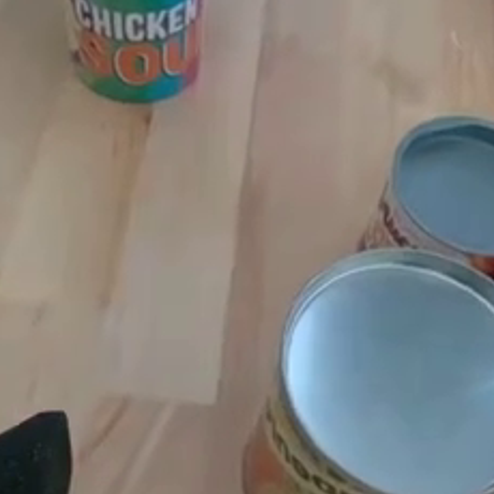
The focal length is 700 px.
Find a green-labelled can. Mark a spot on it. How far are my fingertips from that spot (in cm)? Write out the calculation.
Where the fingertips would meet: pixel (322, 437), depth ≈ 10.9 cm
Green-labelled can: pixel (132, 3), depth ≈ 28.4 cm
Ahead = object depth - fingertip depth = 28.4 - 10.9 = 17.5 cm
Right of the fingertips ≈ -6.1 cm
Down from the fingertips ≈ -14.7 cm
Straight-line distance = √(ahead² + right² + down²) = √(17.5² + (-6.1)² + (-14.7)²) = 23.7 cm
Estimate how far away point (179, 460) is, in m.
0.252
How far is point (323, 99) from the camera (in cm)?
34.5
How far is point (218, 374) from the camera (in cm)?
27.0
